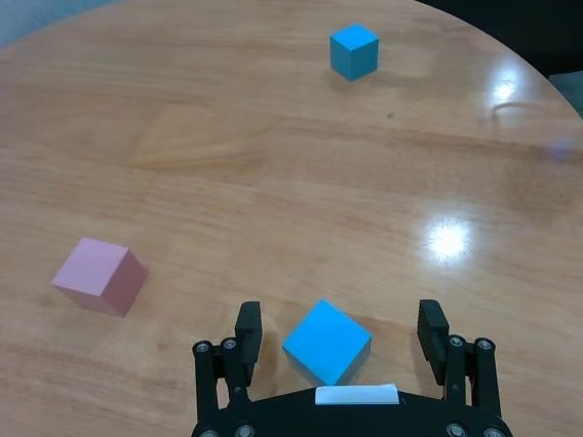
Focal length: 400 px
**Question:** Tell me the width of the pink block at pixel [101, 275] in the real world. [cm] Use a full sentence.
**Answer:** Measured across, the pink block at pixel [101, 275] comes to 4.1 cm.

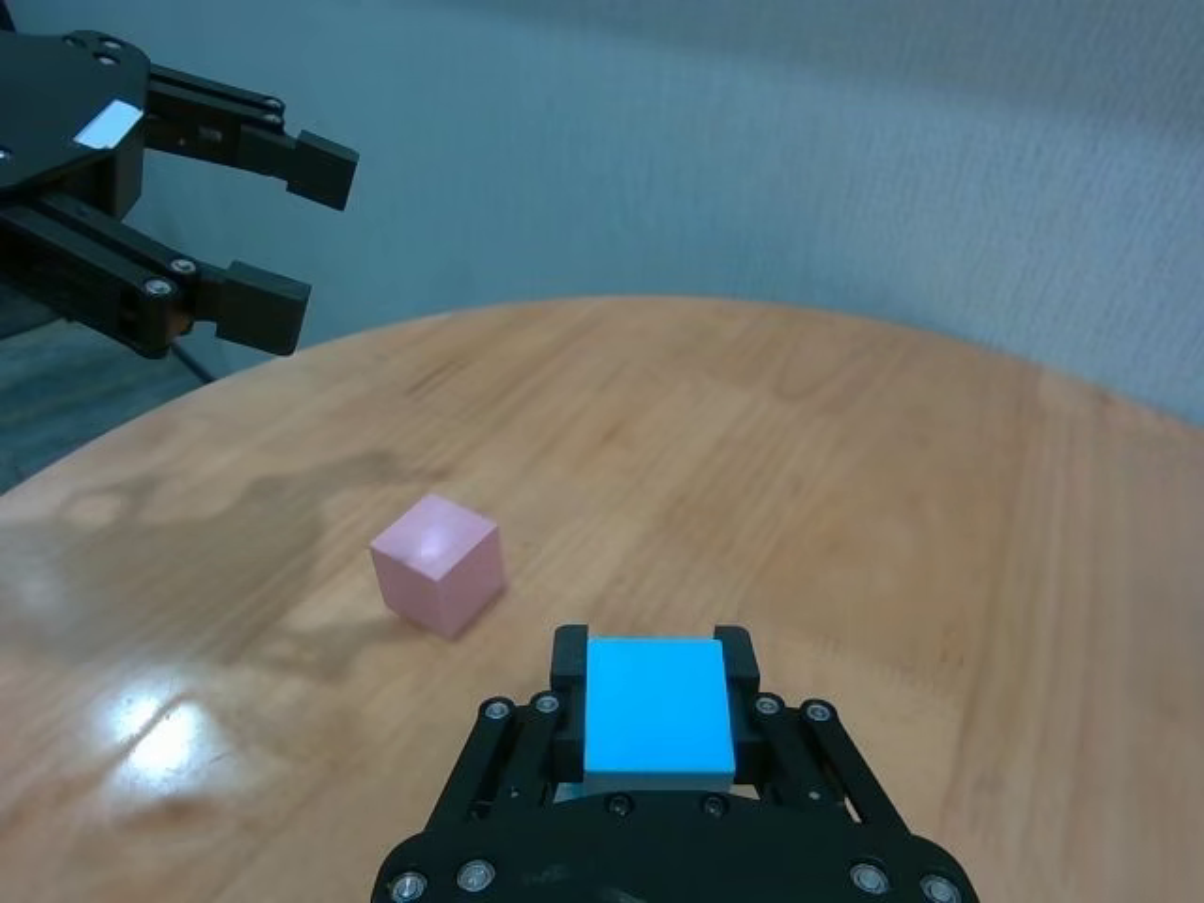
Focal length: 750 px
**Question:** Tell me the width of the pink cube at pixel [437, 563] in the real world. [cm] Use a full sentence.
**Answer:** Measured across, the pink cube at pixel [437, 563] comes to 4.6 cm.

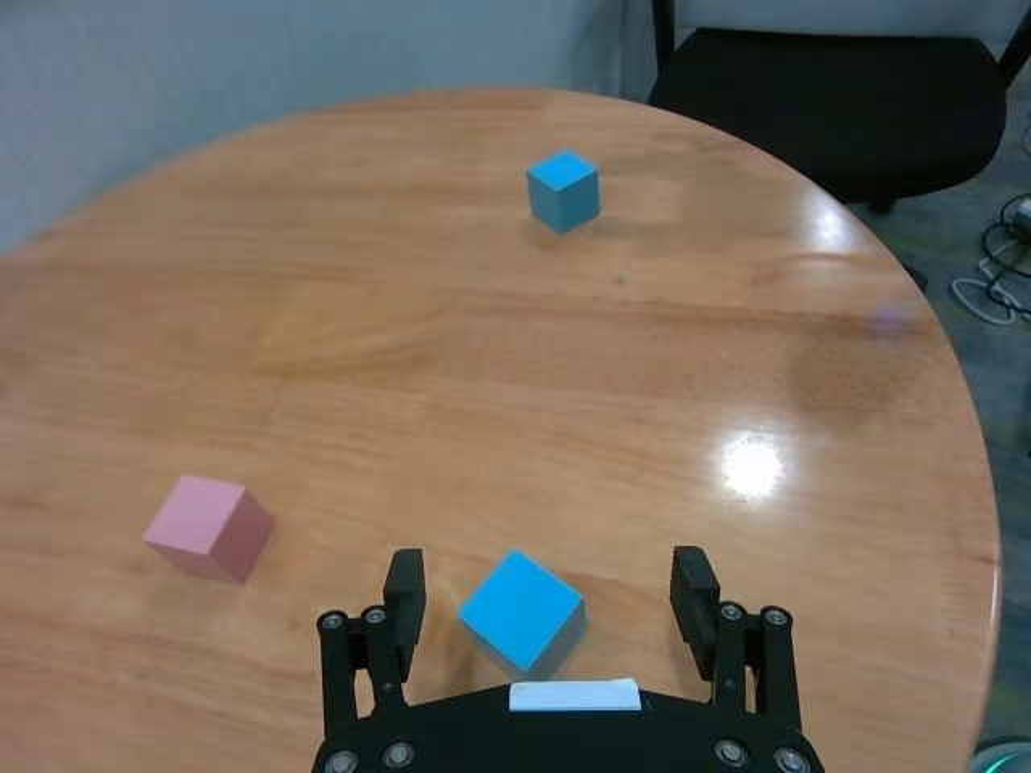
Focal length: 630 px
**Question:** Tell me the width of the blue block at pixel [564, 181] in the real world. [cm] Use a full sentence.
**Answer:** Measured across, the blue block at pixel [564, 181] comes to 4.0 cm.

